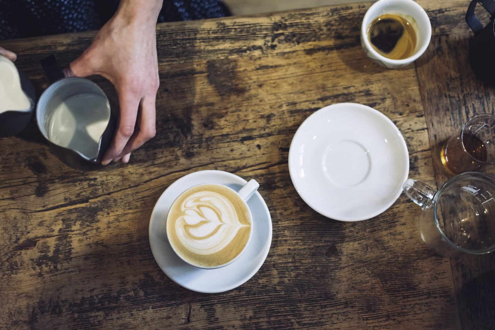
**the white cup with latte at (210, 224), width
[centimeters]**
9.4

